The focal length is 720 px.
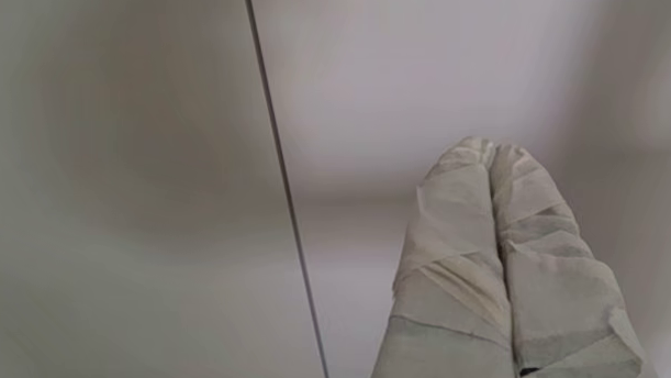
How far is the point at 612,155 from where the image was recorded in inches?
24.90

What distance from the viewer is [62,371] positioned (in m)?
0.833

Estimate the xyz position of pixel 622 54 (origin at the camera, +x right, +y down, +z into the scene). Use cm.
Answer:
(22.6, -10.8, 55.6)

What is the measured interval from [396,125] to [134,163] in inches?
8.69

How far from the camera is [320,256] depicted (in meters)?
0.720

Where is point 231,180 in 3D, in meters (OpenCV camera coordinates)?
(-0.092, -0.007, 0.644)

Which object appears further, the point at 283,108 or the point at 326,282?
the point at 326,282

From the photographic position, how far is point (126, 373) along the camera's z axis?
0.847 meters

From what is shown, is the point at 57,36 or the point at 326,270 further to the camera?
the point at 326,270

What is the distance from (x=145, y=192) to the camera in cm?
64.7

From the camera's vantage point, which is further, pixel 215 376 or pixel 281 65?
pixel 215 376

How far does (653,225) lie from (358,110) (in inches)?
13.25

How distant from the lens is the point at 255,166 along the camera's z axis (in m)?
0.632

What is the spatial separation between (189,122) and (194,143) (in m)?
0.022

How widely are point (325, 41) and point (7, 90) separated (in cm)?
23.9

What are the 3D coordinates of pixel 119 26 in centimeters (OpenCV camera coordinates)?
(-15.4, -11.5, 53.4)

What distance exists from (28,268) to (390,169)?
35.4 centimetres

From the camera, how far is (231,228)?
2.247 ft

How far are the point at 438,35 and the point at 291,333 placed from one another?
15.97 inches

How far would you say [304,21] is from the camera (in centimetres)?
53.3

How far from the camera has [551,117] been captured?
0.601 meters
